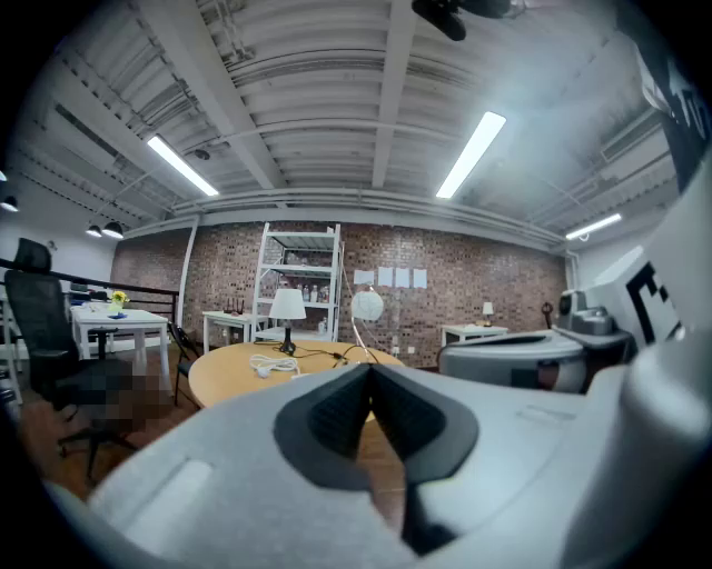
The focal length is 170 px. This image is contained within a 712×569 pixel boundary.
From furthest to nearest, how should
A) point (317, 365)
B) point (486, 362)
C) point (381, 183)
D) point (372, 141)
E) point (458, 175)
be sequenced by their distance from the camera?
point (381, 183), point (372, 141), point (458, 175), point (317, 365), point (486, 362)

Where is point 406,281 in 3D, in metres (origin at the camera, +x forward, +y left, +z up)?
(2.338, -0.654, 0.015)

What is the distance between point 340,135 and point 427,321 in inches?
102.34

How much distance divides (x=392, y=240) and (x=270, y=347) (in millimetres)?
2087

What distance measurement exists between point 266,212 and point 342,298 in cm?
186.4

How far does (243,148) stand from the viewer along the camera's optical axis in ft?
3.916

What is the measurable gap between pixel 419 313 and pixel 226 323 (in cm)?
257.9

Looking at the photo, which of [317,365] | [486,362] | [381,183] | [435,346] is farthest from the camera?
[435,346]

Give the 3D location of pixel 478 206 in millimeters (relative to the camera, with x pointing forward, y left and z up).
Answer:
(2202, -1882, 1227)

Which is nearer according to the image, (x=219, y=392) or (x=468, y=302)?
(x=219, y=392)

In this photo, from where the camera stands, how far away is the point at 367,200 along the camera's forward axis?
2.114 metres

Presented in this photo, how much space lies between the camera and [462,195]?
222.5cm

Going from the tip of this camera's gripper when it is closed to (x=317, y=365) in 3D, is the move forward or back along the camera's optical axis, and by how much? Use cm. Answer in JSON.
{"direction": "forward", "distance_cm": 58.1}

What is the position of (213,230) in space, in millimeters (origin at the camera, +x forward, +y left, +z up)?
(2310, 2614, 925)

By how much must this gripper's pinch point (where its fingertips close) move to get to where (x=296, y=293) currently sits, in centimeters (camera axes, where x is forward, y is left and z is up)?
(75.1, 35.4, -0.7)

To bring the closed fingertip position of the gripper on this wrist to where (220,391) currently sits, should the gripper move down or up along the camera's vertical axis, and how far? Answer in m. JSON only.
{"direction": "down", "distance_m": 0.266}

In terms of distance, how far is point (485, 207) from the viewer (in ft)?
7.485

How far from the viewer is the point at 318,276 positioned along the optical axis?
2.260 m

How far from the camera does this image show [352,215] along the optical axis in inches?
95.18

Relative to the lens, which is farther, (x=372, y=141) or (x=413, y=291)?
(x=413, y=291)

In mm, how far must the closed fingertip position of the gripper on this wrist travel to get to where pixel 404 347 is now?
2360

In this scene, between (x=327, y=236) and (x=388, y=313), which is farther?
(x=388, y=313)

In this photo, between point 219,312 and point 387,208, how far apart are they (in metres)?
2.728

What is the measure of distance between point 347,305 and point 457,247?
6.402 feet

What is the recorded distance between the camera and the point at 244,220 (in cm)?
235.4

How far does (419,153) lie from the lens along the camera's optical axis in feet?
5.335

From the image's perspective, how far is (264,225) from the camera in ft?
7.780
